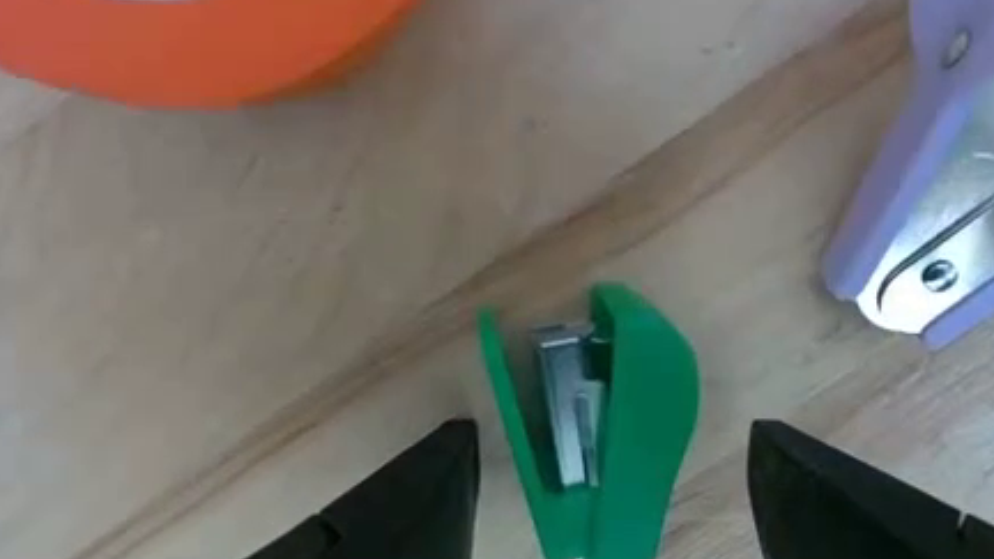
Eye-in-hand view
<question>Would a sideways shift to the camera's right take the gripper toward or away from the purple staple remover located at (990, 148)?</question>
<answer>Toward</answer>
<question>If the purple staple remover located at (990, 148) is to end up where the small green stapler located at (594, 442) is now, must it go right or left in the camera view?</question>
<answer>Left</answer>
